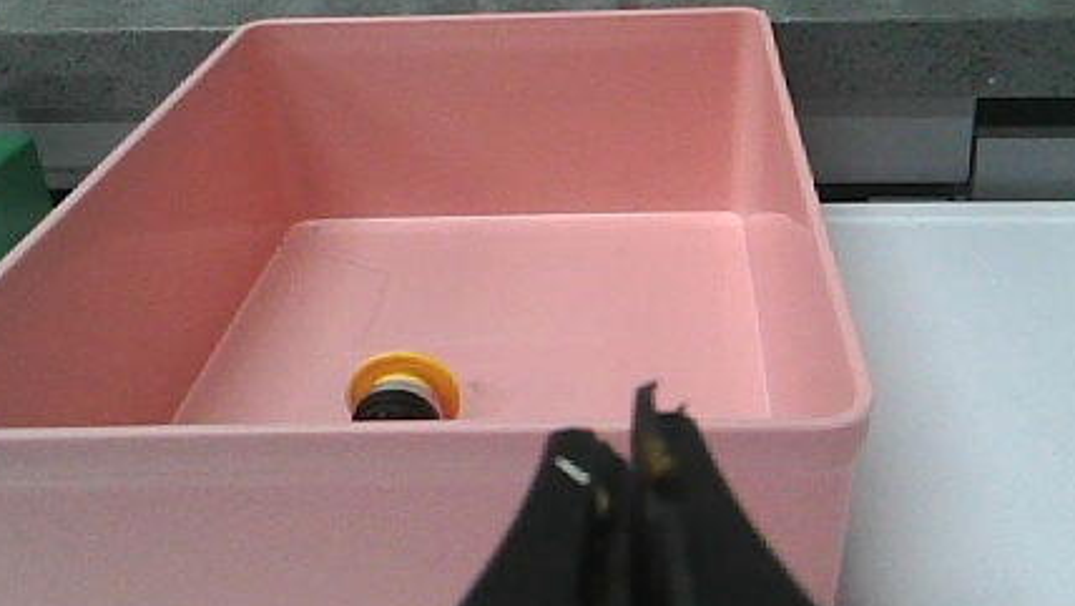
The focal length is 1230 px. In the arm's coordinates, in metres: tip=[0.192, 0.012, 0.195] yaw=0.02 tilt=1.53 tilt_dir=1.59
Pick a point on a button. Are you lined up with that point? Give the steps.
Button: pixel (405, 385)
Where the gripper would land if lowered vertically: below the picture
Error right in the picture ≈ -0.080 m
Error up in the picture ≈ 0.258 m
Picture right, in the arm's axes = (cos(yaw), sin(yaw)) = (cos(0.02), sin(0.02)) = (1.000, 0.020)
Picture up, in the arm's axes = (-sin(yaw), cos(yaw)) = (-0.020, 1.000)
Move = error right × picture right + error up × picture up = -0.080 × (1.000, 0.020) + 0.258 × (-0.020, 1.000) = (-0.085, 0.256) m
New position = tip + move = (0.192, 0.012) + (-0.085, 0.256) = (0.107, 0.268) m
Distance to move = √((-0.085)² + 0.256²) = 0.270 m
Lined up (within 0.02 m)? 0.270 ≥ 0.02, so no
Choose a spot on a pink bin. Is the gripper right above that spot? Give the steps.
Pink bin: pixel (111, 564)
Where the gripper would land if lowered vertically: below the picture
Error right in the picture ≈ -0.131 m
Error up in the picture ≈ 0.147 m
Picture right, in the arm's axes = (cos(yaw), sin(yaw)) = (cos(0.02), sin(0.02)) = (1.000, 0.020)
Picture up, in the arm's axes = (-sin(yaw), cos(yaw)) = (-0.020, 1.000)
Move = error right × picture right + error up × picture up = -0.131 × (1.000, 0.020) + 0.147 × (-0.020, 1.000) = (-0.134, 0.144) m
New position = tip + move = (0.192, 0.012) + (-0.134, 0.144) = (0.058, 0.156) m
Distance to move = √((-0.134)² + 0.144²) = 0.197 m
Lined up (within 0.02 m)? 0.197 ≥ 0.02, so no
